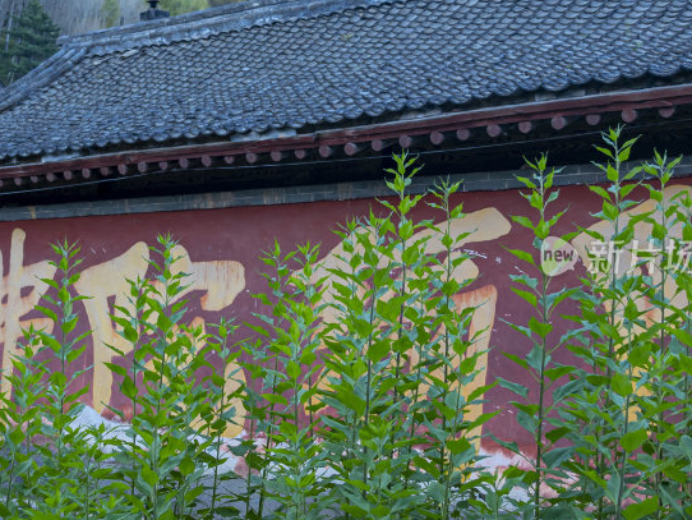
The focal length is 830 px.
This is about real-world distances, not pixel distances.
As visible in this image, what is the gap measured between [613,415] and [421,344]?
0.51 m

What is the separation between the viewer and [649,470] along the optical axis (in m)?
1.74

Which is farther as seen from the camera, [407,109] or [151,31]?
[151,31]

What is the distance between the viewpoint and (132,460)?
240cm

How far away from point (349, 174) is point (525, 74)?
64.4 inches

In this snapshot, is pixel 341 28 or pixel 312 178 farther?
pixel 341 28

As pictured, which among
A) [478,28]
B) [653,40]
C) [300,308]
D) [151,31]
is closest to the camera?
[300,308]

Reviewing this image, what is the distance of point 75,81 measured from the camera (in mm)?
11468

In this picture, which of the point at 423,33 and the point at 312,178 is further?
the point at 423,33

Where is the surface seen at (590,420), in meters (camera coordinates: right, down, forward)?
(0.57, 0.37, 1.96)

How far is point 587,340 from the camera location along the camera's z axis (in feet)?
8.19

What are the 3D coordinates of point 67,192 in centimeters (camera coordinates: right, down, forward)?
(-291, -70, 852)

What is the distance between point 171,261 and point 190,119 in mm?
5303

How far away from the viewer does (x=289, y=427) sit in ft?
7.23

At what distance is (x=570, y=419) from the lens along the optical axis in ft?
6.69

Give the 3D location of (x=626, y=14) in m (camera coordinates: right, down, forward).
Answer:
(2.63, -2.31, 7.90)

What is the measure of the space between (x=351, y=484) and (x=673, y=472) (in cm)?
75

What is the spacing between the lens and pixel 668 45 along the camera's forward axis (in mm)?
6463

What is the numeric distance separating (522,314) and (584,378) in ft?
14.3

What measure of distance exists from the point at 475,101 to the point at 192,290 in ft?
11.0

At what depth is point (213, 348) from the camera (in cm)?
274

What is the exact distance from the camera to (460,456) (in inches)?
79.4

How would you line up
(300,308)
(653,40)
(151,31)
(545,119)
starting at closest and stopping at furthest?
(300,308) < (545,119) < (653,40) < (151,31)
